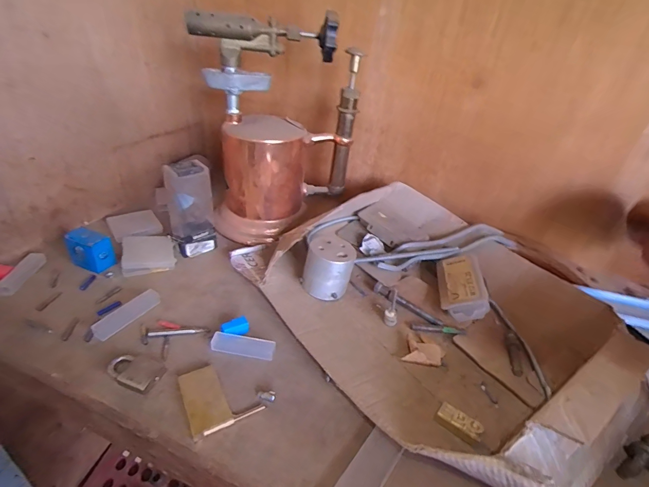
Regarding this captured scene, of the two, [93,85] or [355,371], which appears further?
[93,85]

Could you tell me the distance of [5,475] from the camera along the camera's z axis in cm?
143.4

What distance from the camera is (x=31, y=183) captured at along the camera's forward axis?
1.251ft

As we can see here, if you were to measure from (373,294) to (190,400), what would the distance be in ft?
0.673

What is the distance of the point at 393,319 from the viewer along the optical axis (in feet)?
1.133

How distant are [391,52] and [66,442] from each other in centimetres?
71.0

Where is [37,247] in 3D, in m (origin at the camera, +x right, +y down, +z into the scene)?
(-0.327, 0.004, 0.402)

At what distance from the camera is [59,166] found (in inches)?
15.55

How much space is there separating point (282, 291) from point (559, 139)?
14.84 inches

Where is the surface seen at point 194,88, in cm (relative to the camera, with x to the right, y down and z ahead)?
(-20.3, -24.2, 55.3)

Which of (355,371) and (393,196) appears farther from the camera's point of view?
(393,196)

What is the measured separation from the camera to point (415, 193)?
0.491 metres

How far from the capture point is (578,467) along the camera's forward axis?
23.1 cm

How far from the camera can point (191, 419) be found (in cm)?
25.4

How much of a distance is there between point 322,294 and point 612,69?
0.392 meters

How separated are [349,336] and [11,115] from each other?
383 mm

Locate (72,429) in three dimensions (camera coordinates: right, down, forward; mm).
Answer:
(-367, 270, 515)

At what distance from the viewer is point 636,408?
11.19 inches

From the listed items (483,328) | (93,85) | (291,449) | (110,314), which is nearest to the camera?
(291,449)

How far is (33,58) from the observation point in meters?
0.341

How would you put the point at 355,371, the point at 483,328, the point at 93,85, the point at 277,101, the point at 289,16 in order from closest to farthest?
the point at 355,371 → the point at 483,328 → the point at 93,85 → the point at 289,16 → the point at 277,101

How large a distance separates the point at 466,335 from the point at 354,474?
173 mm

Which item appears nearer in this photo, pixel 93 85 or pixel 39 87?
pixel 39 87
